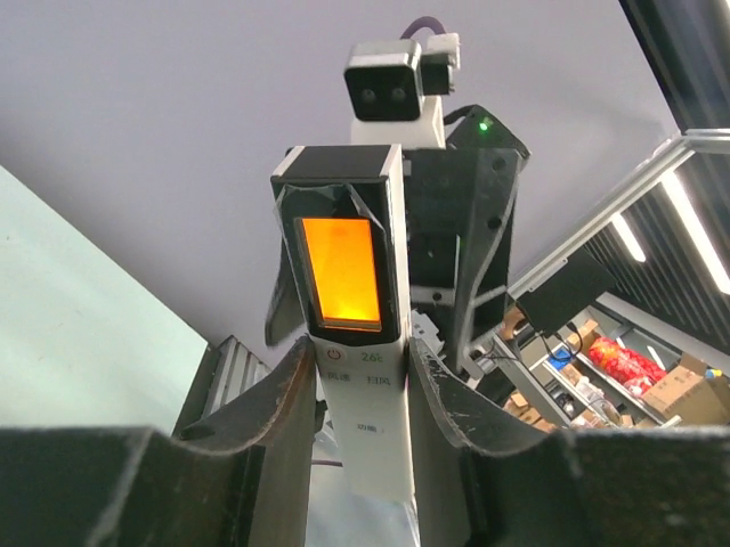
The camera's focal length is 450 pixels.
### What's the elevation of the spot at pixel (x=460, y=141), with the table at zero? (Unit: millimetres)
433 mm.

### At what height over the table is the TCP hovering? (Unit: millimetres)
322 mm.

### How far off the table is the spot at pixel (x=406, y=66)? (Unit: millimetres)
416 mm.

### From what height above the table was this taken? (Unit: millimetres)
349 mm.

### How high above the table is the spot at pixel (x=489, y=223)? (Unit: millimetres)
394 mm.

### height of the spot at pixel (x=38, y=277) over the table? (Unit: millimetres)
0 mm.

